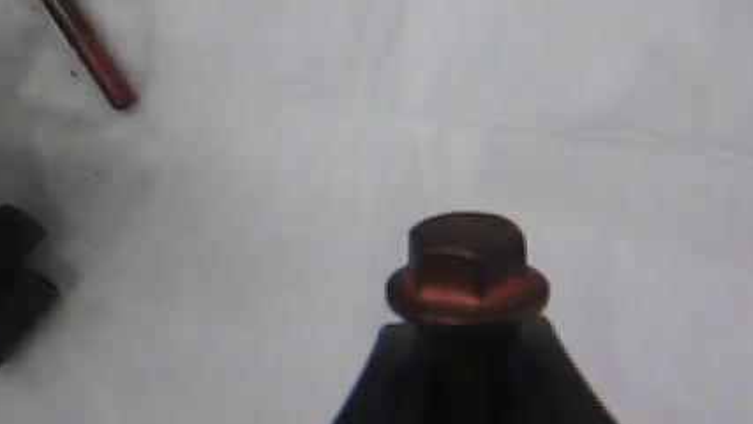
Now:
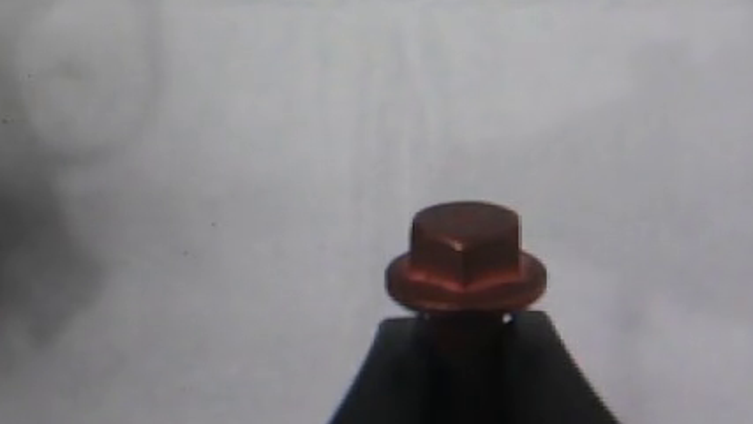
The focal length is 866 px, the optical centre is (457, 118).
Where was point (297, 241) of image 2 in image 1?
[319, 294]
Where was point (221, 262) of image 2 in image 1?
[258, 304]
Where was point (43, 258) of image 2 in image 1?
[117, 287]
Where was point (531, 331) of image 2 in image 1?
on the gripper
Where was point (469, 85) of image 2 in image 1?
[465, 188]
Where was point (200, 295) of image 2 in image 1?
[239, 329]
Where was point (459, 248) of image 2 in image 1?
moved
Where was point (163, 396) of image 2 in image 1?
[201, 405]
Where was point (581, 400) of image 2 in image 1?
on the gripper
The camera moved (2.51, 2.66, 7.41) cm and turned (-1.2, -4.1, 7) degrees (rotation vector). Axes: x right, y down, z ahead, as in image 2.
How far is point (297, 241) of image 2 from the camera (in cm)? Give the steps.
Match in image 1: (319, 294)
Lens distortion: small
Corrected for the turn = (319, 294) rotated by (1.2, 4.1, -7) degrees = (403, 285)
Disparity in x = 403 - 297 = 106 px
Pixels from centre = 403 - 457 = -54 px
Depth = (focal length * move right - pixels from centre * move ahead) / disparity = (866 * 2.51 - (-54) * 7.41) / 106 = (2173.66 - (-400.14)) / 106 = 2573.8 / 106 = 24.3 cm
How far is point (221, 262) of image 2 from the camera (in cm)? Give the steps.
Match in image 1: (258, 304)
Lens distortion: small
Corrected for the turn = (258, 304) rotated by (1.2, 4.1, -7) degrees = (345, 302)
Disparity in x = 345 - 221 = 124 px
Pixels from centre = 345 - 457 = -112 px
Depth = (focal length * move right - pixels from centre * move ahead) / disparity = (866 * 2.51 - (-112) * 7.41) / 124 = (2173.66 - (-829.92)) / 124 = 3003.58 / 124 = 24.2 cm
